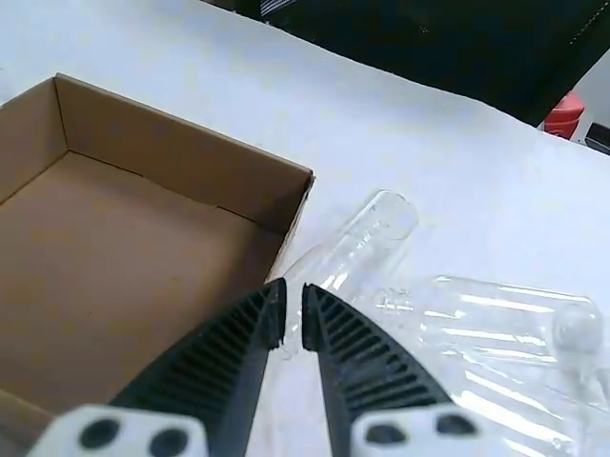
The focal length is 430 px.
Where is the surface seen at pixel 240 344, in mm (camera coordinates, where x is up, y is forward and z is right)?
(-28, 106, -18)

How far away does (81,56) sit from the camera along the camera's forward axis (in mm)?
332

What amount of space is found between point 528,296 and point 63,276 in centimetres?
26.2

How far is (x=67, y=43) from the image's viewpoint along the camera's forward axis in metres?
0.341

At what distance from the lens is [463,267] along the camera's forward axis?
274 millimetres

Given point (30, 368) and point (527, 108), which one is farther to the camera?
point (527, 108)

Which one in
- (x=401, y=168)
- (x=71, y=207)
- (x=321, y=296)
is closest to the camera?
(x=321, y=296)

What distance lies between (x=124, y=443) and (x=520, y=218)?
31.3cm

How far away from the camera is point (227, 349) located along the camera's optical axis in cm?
10.3

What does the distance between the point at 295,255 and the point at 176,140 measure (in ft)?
0.300

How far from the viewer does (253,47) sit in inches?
15.72

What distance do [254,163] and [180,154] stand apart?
0.045m

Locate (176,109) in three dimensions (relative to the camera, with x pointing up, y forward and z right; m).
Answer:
(0.088, 0.315, -0.100)

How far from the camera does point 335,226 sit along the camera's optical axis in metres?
0.273

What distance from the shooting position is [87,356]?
187 mm

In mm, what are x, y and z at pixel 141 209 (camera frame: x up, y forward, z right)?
(11, 244, -97)

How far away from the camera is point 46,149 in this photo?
0.795 ft

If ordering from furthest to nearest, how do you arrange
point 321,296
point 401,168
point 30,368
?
point 401,168 → point 30,368 → point 321,296

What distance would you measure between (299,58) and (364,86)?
67 millimetres

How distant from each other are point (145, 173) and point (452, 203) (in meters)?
0.209

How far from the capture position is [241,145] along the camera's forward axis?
220 mm

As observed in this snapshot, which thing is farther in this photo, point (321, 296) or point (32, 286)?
point (32, 286)

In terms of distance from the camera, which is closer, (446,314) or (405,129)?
(446,314)
